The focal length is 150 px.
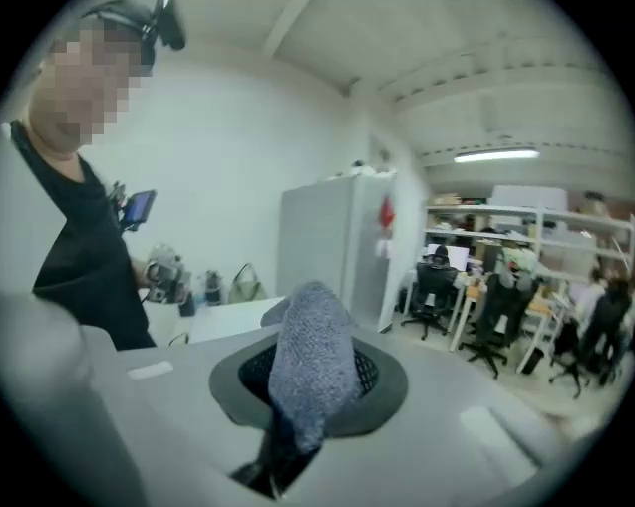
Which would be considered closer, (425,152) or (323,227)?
(323,227)

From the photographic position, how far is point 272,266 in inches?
38.81

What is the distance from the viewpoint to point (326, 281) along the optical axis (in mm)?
628

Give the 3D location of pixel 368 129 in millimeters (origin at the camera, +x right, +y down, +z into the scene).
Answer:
(425, -1030, 1003)

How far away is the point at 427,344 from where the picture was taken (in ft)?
4.451

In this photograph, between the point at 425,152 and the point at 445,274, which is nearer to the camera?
the point at 445,274

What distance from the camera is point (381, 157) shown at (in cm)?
113.9

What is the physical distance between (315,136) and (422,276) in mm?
1758

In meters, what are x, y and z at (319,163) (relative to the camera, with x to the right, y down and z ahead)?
(0.016, -0.699, 1.064)

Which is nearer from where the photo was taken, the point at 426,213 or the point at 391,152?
the point at 391,152

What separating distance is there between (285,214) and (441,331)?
2298 millimetres

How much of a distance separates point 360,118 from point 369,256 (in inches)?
48.75

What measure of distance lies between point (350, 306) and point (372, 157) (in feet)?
3.810

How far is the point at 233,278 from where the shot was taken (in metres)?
0.849

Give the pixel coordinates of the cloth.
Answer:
(314, 339)

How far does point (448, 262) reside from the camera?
52.93 inches

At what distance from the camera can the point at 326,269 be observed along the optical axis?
0.625 metres

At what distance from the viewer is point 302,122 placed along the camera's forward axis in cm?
91.4
